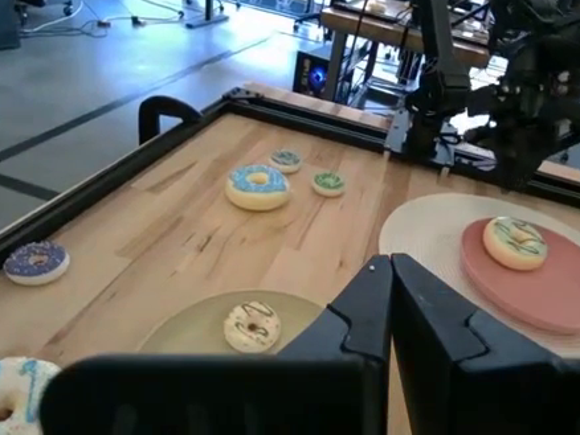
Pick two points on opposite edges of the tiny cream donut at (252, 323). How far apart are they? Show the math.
Actual span: about 4.8 cm
Edges: (224, 327), (280, 327)
Span in pixels = 280 - 224 = 56 px
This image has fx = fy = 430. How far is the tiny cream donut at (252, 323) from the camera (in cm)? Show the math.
Distance = focal length * actual span / span in pixels = 430 * 4.8 / 56 = 36.9 cm
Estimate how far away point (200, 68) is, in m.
3.43
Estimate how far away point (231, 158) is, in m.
0.66
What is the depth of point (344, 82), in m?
2.72
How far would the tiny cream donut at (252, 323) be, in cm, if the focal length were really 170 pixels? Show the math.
Distance = focal length * actual span / span in pixels = 170 * 4.8 / 56 = 14.6 cm
